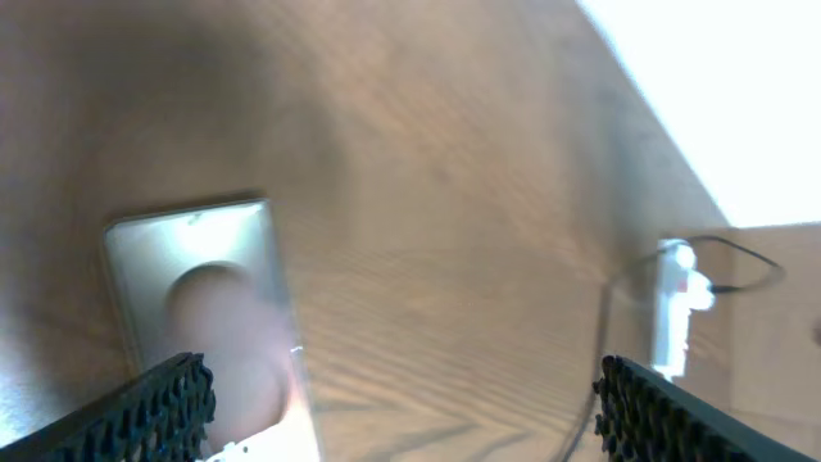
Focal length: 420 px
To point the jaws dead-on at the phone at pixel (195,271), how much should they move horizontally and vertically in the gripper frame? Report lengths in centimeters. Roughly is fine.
In the end effector's frame, pointing the fingers straight at the phone at pixel (195,271) calls for a shift of 11 centimeters left and 4 centimeters down.
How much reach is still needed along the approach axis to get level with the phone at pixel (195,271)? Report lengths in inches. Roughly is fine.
Something like 5 inches.
